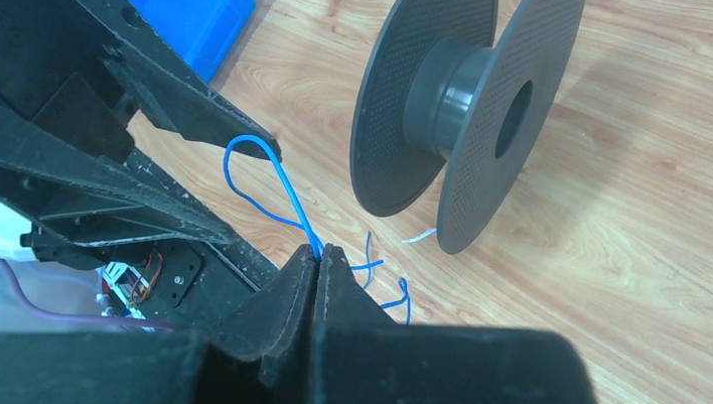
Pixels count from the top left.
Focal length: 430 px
Q1. How much distance separates the camera from the spot at (x=481, y=0)? I need it in m. Answer in JSON.
A1. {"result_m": 0.281}

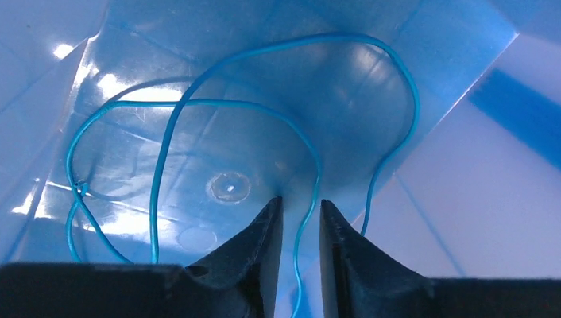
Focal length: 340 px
Q2. How much distance separates the camera from the spot at (x=27, y=195)? I need it in m. Answer in JSON.
A2. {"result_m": 0.127}

